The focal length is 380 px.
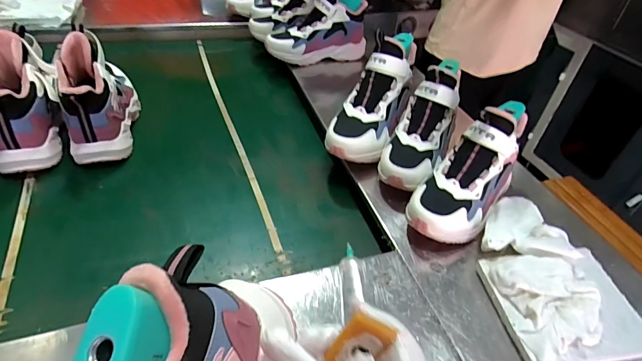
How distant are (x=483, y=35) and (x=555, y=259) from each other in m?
0.61

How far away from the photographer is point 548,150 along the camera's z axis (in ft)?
5.62

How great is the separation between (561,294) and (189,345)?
1.322ft

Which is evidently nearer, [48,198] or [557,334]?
[557,334]

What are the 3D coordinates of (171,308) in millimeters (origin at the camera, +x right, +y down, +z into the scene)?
(-77, 66, 196)

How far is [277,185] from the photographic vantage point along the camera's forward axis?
0.60m

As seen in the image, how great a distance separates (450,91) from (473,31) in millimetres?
427

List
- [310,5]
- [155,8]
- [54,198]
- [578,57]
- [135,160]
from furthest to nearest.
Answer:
[578,57], [155,8], [310,5], [135,160], [54,198]

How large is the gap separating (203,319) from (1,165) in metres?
0.52

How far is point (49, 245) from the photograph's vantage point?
484 mm

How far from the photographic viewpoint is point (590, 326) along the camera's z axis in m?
0.40

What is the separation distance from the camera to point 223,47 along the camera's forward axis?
98.5cm

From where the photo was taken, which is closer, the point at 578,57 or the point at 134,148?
the point at 134,148

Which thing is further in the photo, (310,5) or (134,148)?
(310,5)

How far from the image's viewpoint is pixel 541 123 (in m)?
1.73

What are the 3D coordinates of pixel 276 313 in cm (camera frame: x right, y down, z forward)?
(-3.1, 9.3, 26.5)

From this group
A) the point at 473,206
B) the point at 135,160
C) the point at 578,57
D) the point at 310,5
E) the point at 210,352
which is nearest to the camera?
the point at 210,352

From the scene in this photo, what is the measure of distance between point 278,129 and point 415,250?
367mm

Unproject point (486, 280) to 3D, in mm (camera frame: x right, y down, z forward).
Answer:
(196, 118, 450)

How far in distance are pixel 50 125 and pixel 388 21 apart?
114.9 centimetres

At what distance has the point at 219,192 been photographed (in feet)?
1.88

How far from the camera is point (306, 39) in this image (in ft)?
2.68

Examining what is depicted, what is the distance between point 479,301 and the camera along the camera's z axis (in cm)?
44.0
